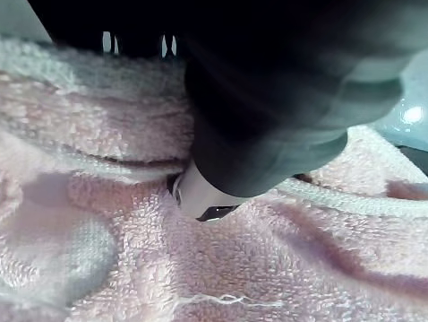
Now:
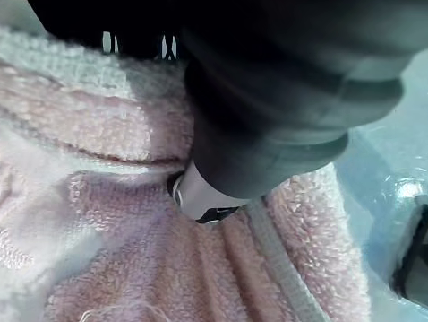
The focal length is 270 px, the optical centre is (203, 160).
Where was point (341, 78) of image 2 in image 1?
on the gripper
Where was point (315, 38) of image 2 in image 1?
on the gripper
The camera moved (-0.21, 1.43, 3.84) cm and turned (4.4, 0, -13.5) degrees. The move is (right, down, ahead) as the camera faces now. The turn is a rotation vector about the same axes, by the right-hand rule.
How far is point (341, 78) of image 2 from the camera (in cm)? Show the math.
Same point in image 1: it moves with the camera, so can't triangulate
Depth by eye ≈ 5.3 cm
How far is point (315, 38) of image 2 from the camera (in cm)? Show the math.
Same point in image 1: it moves with the camera, so can't triangulate
Depth by eye ≈ 4.7 cm
